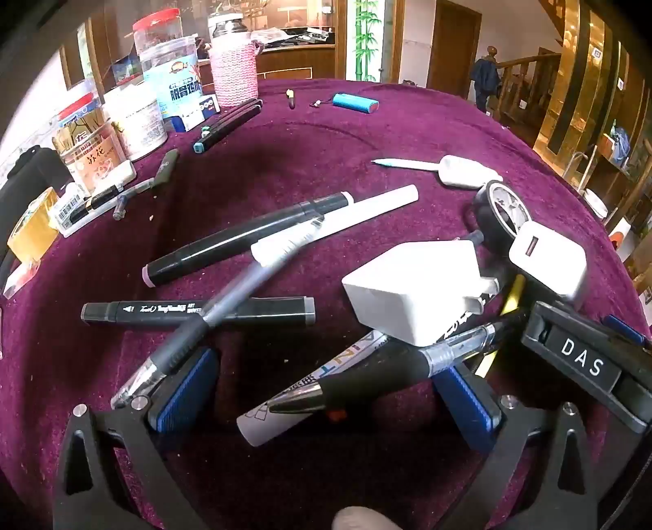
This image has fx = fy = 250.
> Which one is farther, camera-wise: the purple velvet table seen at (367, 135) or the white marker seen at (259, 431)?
the purple velvet table
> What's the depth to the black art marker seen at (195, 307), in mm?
110 millimeters
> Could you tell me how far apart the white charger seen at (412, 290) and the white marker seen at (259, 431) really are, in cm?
7.7 centimeters
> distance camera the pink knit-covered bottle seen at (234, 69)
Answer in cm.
28.5 centimeters
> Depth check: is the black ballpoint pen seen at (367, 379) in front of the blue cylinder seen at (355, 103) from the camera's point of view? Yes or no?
yes
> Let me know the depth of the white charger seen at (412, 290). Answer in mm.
82 millimeters
